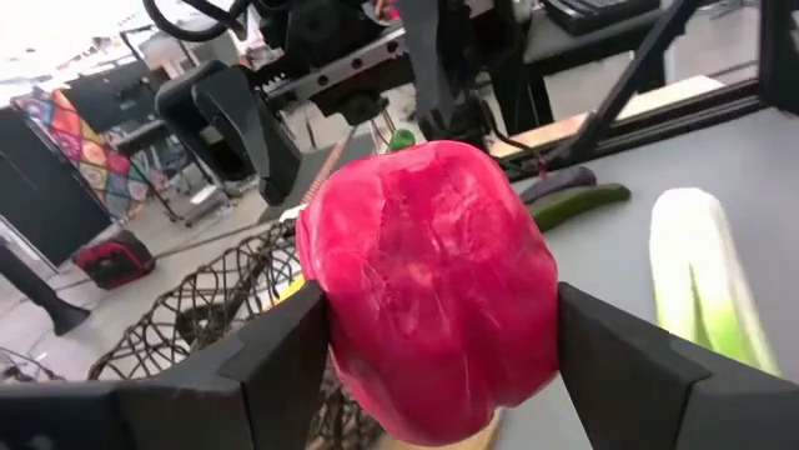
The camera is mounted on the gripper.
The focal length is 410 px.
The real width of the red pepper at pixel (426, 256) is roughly 6 cm.
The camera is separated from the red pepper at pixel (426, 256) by 10 cm.
